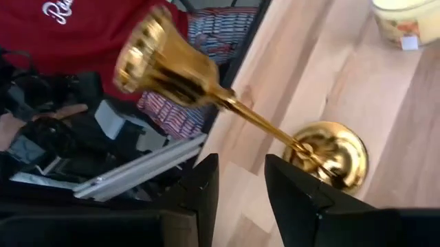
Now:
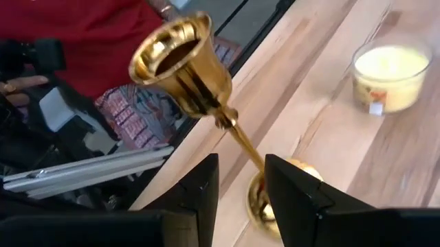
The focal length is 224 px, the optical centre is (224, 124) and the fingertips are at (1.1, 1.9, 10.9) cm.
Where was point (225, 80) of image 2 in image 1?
[205, 63]
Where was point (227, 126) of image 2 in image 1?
[228, 107]
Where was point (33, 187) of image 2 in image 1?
[97, 192]
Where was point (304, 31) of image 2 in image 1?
out of view
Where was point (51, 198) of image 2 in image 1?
[113, 199]
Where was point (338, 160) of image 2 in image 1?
[373, 111]
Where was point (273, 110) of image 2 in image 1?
[293, 74]
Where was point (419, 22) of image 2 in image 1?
out of view
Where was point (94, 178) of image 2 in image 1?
[144, 175]
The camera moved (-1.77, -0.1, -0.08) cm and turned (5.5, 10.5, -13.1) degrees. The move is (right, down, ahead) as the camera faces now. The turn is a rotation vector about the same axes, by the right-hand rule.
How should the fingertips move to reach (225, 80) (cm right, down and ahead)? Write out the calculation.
In image 1: (205, 63)
Lens distortion: small
Corrected for the turn = (205, 63) rotated by (-5.5, -10.5, 13.1) degrees = (176, 77)
Disparity in x = 176 - 225 = -49 px
Pixels from centre = 176 - 224 = -48 px
Depth = (focal length · move right - pixels from centre · move ahead) / disparity = (224 · (-1.77) - (-48) · (-0.08)) / (-49) = (-396.48 - 3.84) / (-49) = -400.32 / (-49) = 8.2 cm
Right of the camera = (x - centre x) · depth / focal length = (225 - 224) · 8.2 / 224 = 0.0 cm
Down from the camera = (y - centre y) · depth / focal length = (80 - 124) · 8.2 / 224 = -1.6 cm
Offset = (right, down, depth) - fingertips = (0.0, -1.6, 8.2) - (1.1, 1.9, 10.9) = (-1.1, -3.5, -2.7) cm
Is that point where the fingertips would close? no
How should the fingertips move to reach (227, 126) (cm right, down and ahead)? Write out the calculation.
In image 1: (228, 107)
Lens distortion: small
Corrected for the turn = (228, 107) rotated by (-5.5, -10.5, 13.1) degrees = (188, 125)
Disparity in x = 188 - 227 = -39 px
Pixels from centre = 188 - 224 = -36 px
Depth = (focal length · move right - pixels from centre · move ahead) / disparity = (224 · (-1.77) - (-36) · (-0.08)) / (-39) = (-396.48 - 2.88) / (-39) = -399.36 / (-39) = 10.2 cm
Right of the camera = (x - centre x) · depth / focal length = (227 - 224) · 10.2 / 224 = 0.1 cm
Down from the camera = (y - centre y) · depth / focal length = (126 - 124) · 10.2 / 224 = 0.1 cm
Offset = (right, down, depth) - fingertips = (0.1, 0.1, 10.2) - (1.1, 1.9, 10.9) = (-1.0, -1.8, -0.7) cm
Is that point where the fingertips would close? no
